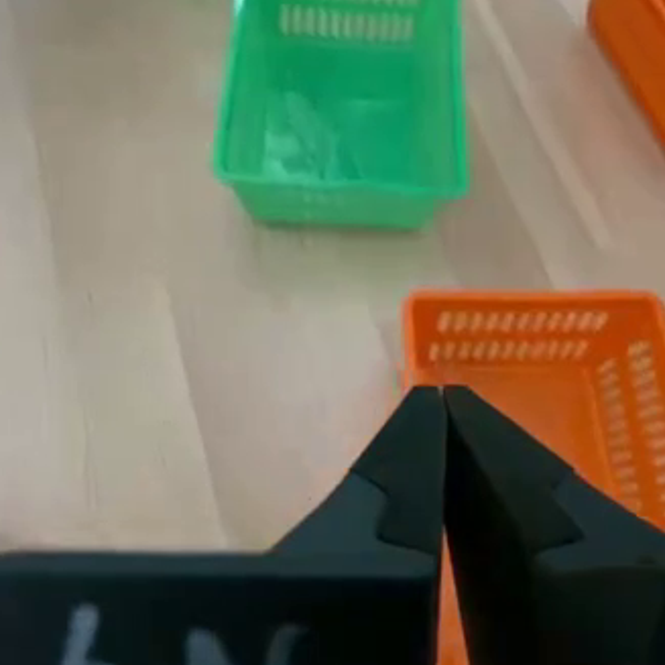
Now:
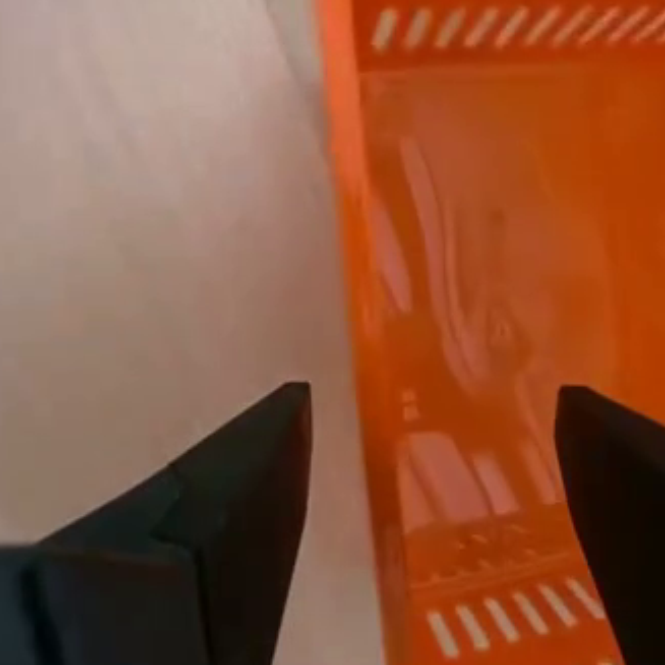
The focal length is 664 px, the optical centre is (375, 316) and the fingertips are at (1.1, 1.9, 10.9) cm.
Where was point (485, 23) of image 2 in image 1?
[480, 348]
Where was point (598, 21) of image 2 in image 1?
[536, 347]
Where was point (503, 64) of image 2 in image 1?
[496, 365]
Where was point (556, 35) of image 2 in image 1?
[518, 354]
